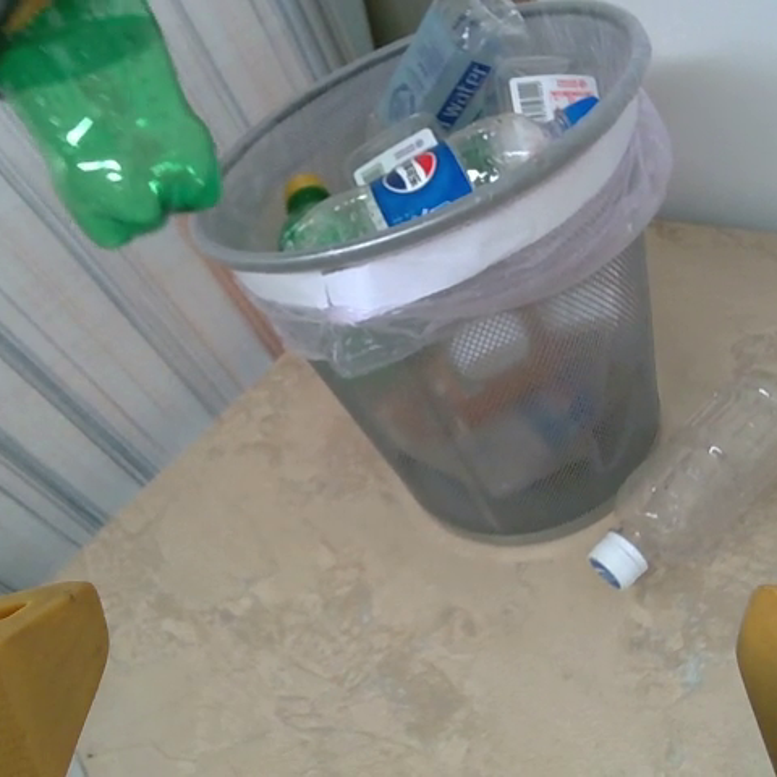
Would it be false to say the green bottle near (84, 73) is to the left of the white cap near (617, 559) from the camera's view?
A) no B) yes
A) no
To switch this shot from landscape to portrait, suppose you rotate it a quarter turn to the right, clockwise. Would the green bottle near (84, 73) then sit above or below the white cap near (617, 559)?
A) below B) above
B) above
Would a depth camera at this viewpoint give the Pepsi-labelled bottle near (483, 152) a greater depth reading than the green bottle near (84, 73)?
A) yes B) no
A) yes
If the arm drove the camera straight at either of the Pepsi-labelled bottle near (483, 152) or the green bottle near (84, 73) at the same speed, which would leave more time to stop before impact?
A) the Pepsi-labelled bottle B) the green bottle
A) the Pepsi-labelled bottle
